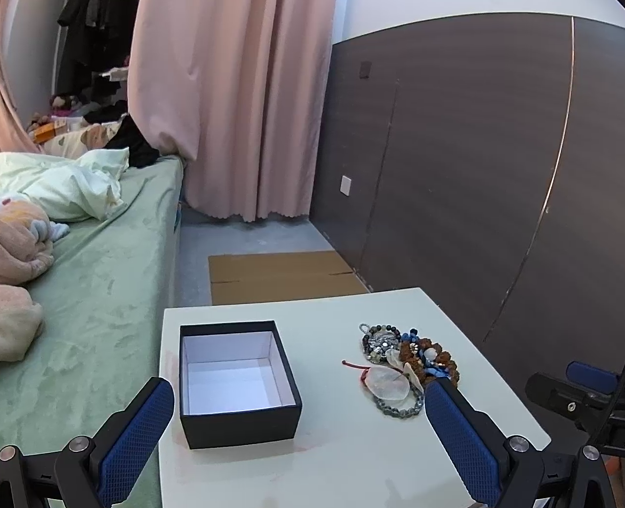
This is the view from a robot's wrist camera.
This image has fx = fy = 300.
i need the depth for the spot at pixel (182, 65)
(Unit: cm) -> 121 cm
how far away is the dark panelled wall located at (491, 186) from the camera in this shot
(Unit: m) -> 0.72 m
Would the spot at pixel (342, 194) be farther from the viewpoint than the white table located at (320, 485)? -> Yes
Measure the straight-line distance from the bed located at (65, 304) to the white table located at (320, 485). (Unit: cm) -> 44 cm
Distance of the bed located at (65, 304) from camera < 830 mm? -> Yes
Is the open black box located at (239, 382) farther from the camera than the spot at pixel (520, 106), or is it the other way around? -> The spot at pixel (520, 106)
